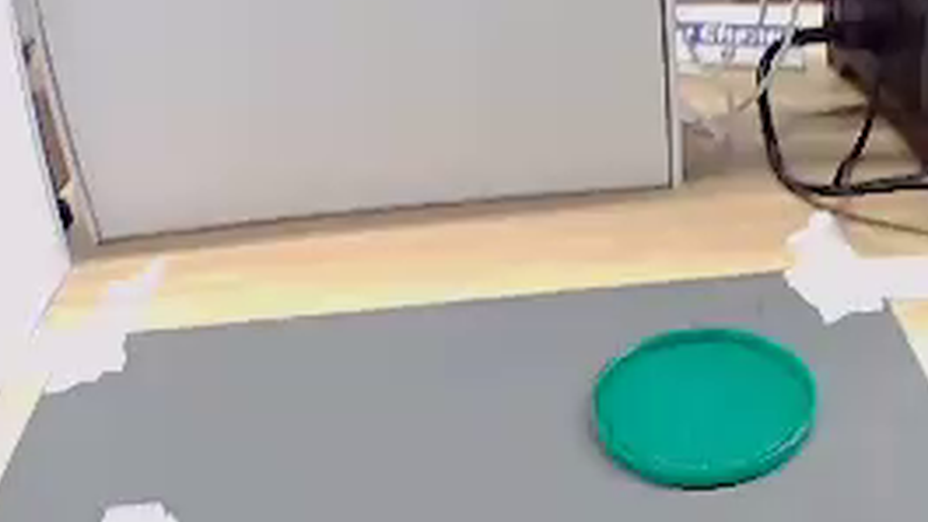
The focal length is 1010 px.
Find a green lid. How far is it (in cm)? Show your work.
Position in the image: (698, 411)
Edges: (593, 408), (814, 408)
Size in pixels = 814 - 593 = 221 px
Real size: about 8.4 cm
Depth = focal length * real size / size in pixels = 1010 * 8.4 / 221 = 38.4 cm
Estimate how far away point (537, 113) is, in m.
0.507
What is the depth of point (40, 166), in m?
0.499
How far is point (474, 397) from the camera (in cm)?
39.5
